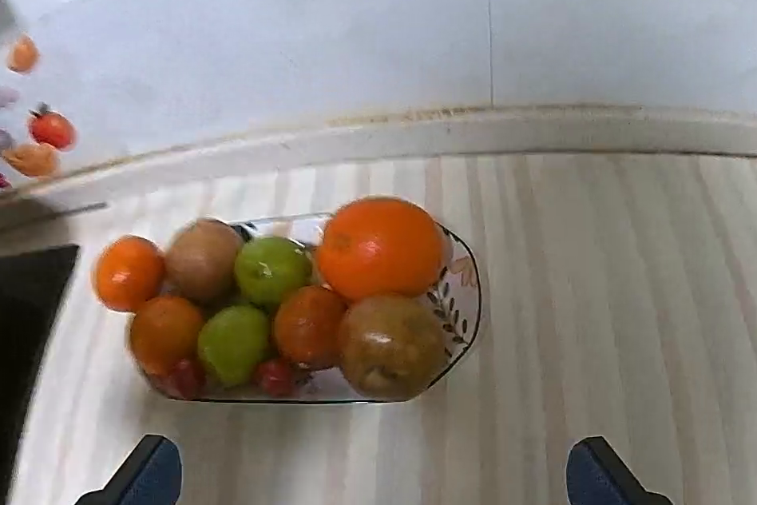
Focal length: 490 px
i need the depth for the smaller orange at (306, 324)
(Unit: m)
0.307m
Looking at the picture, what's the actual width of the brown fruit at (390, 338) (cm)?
6.0cm
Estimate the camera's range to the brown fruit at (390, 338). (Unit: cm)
27.3cm
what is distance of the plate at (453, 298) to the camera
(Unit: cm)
34.5cm
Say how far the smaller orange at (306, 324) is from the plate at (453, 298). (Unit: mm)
107mm
